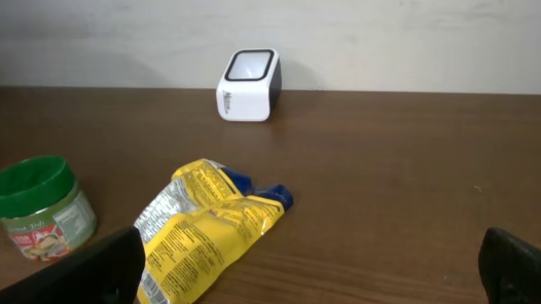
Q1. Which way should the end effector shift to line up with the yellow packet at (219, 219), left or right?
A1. left

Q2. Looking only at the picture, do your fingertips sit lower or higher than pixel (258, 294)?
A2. higher

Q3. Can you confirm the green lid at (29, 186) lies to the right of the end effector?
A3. nope

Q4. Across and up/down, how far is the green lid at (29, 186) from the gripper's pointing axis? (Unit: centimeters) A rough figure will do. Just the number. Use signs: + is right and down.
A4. [-26, 11]

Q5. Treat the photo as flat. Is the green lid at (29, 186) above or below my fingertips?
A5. above

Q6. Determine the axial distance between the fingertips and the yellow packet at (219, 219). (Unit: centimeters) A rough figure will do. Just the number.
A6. 18

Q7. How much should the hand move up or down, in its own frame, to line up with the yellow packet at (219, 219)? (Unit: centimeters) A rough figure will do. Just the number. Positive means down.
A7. 15

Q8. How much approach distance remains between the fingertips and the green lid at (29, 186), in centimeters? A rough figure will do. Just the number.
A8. 18

